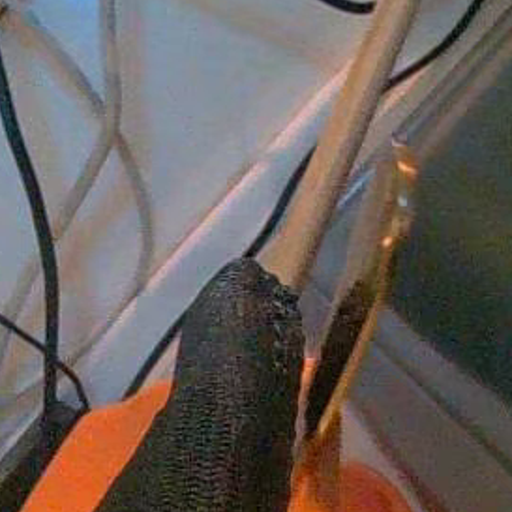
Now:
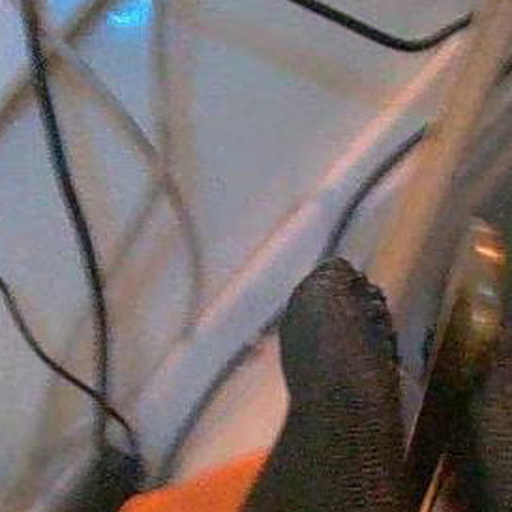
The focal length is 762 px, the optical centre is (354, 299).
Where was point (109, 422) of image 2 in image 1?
[60, 379]
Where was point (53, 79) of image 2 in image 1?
[2, 32]
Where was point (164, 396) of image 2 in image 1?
[115, 353]
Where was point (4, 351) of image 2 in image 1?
out of view
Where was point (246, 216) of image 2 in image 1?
[197, 176]
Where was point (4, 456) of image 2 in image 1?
out of view
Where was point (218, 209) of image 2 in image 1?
[169, 167]
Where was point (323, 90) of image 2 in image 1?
[274, 52]
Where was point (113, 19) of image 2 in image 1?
out of view
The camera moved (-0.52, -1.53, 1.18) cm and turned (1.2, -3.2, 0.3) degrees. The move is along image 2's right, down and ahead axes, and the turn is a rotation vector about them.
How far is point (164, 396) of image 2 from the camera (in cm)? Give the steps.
Match in image 1: (115, 353)
Lens distortion: small
With the camera's turn undone = (115, 353) rotated by (-1.2, 3.2, -0.3) degrees = (161, 369)
Disparity in y = 369 − 396 = -27 px
Pixels from centre = 369 − 299 = 70 px
Depth = (focal length × move down − pixels from centre × move ahead) ÷ disparity = (762 × (-1.53) − 70 × 1.18) ÷ (-27) = (-1165.86 − 82.6) ÷ (-27) = -1248.46 ÷ (-27) = 46.2 cm
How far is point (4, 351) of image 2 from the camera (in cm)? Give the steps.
Match in image 1: out of view, so can't triangulate
Depth ≈ 43.1 cm
